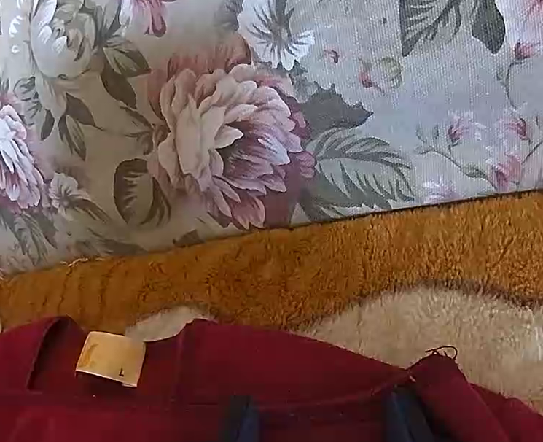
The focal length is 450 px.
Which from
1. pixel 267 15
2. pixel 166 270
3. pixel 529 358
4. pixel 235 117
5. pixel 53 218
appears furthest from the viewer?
pixel 53 218

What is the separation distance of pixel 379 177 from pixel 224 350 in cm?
9.1

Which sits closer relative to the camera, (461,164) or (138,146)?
(461,164)

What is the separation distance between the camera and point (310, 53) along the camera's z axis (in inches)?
6.38

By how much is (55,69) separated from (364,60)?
15.3 centimetres

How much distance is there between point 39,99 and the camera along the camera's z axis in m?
0.21

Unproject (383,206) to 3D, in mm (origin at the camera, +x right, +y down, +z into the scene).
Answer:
(46, -7, 185)

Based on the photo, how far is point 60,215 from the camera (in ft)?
0.82

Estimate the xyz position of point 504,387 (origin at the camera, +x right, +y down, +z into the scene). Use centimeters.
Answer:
(6.4, 4.4, 10.4)

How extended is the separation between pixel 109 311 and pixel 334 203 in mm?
125

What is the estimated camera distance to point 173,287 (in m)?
0.21

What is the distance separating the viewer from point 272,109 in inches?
6.98

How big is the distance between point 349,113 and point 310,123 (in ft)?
0.05

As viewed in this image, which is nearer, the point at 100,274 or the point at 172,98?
the point at 172,98

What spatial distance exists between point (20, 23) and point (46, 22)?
0.02 meters

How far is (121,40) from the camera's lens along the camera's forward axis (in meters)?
0.18

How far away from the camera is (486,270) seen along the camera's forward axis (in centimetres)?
14.0

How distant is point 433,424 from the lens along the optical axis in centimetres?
9.1

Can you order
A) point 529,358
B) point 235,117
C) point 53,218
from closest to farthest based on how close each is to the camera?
1. point 529,358
2. point 235,117
3. point 53,218

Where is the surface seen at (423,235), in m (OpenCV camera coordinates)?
(0.058, 0.005, 0.165)

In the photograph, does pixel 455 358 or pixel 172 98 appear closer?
pixel 455 358

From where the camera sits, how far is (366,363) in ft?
0.43

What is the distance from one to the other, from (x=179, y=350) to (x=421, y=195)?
11.3cm
